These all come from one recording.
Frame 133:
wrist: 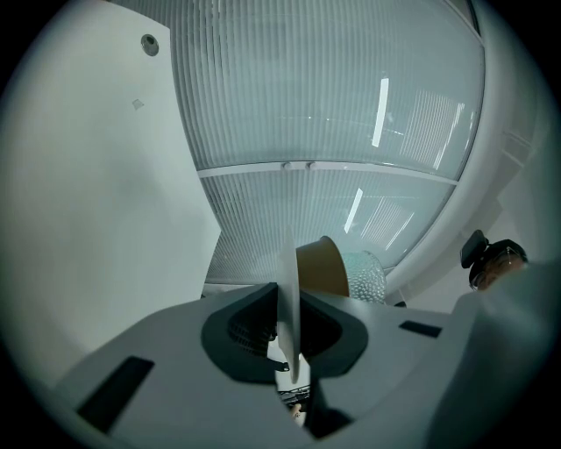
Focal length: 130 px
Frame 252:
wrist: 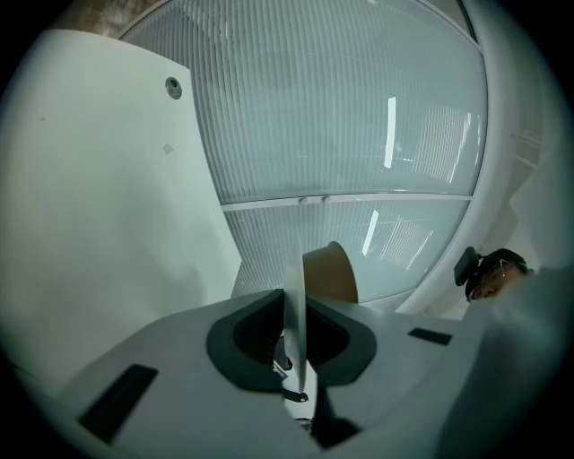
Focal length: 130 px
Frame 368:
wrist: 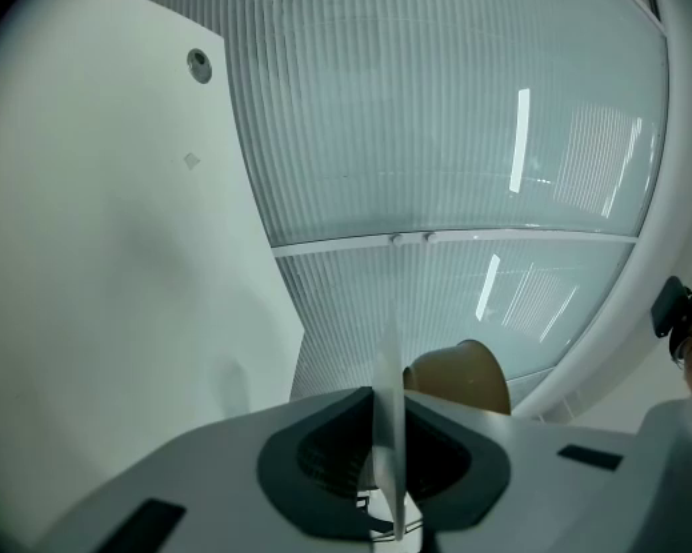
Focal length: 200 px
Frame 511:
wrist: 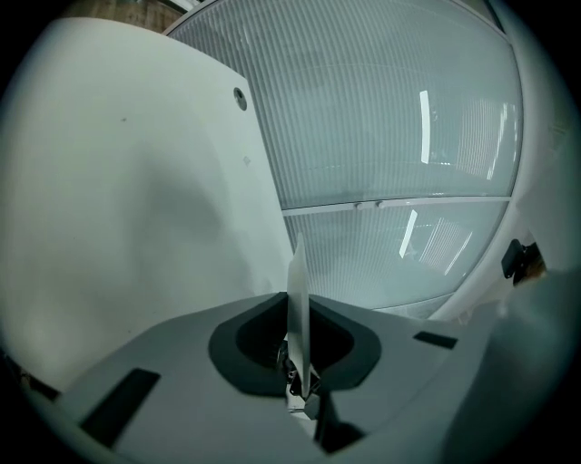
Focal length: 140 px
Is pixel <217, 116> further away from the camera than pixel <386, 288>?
No.
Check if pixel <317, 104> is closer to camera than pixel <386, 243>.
Yes.
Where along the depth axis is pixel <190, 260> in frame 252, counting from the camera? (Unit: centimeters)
31.2
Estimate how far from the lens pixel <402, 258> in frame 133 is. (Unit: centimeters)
115.3
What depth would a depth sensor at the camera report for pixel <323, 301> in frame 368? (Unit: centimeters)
70.1
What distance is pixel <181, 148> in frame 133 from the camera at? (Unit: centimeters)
31.7
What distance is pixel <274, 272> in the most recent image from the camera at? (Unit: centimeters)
44.1
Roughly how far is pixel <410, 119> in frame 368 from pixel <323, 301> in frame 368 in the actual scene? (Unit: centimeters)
59.4
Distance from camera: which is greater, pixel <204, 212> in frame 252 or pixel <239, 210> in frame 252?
pixel <239, 210> in frame 252
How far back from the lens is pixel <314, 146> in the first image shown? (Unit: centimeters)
45.6
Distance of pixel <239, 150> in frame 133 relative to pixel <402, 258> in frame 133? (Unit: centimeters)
180.2
